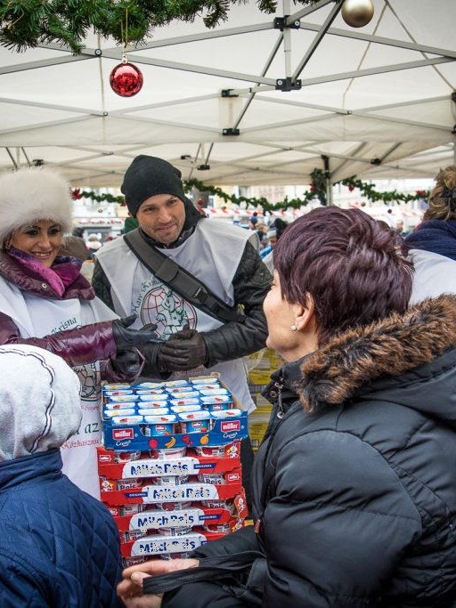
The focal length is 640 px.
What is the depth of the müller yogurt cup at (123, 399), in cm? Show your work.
Edge pixels: (109, 398), (138, 398)
Actual size: about 9.2 cm
Size in the image = 138 - 109 = 29 px
Depth = focal length * actual size / size in the image = 640 * 9.2 / 29 = 203.0 cm
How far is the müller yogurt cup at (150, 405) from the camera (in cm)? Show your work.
Edge pixels: (137, 406), (167, 404)
Actual size: about 9.5 cm
Size in the image = sqrt((167 - 137)^2 + (406 - 404)^2) = 30 px
Depth = focal length * actual size / size in the image = 640 * 9.5 / 30 = 202.7 cm
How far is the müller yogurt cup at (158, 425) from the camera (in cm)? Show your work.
Edge pixels: (143, 423), (177, 422)
Actual size: about 9.7 cm
Size in the image = sqrt((177 - 143)^2 + (423 - 422)^2) = 34 px
Depth = focal length * actual size / size in the image = 640 * 9.7 / 34 = 182.6 cm
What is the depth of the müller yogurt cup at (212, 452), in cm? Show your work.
Edge pixels: (193, 451), (227, 450)
Actual size: about 9.9 cm
Size in the image = sqrt((227 - 193)^2 + (451 - 450)^2) = 34 px
Depth = focal length * actual size / size in the image = 640 * 9.9 / 34 = 186.4 cm
